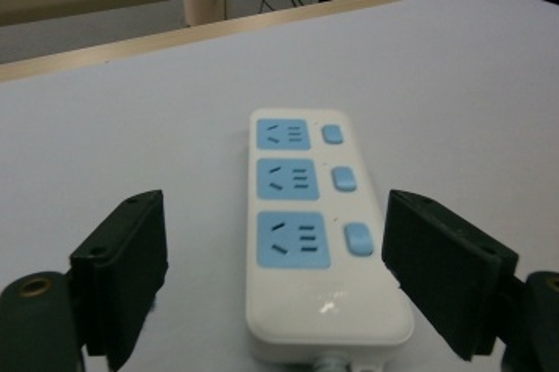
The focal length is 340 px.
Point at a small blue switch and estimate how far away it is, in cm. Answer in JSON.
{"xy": [357, 234], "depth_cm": 17.6}
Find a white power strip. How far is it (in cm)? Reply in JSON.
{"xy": [330, 311], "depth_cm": 14.9}
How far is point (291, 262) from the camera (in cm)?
16.4
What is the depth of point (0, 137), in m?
0.268
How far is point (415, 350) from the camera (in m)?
0.163
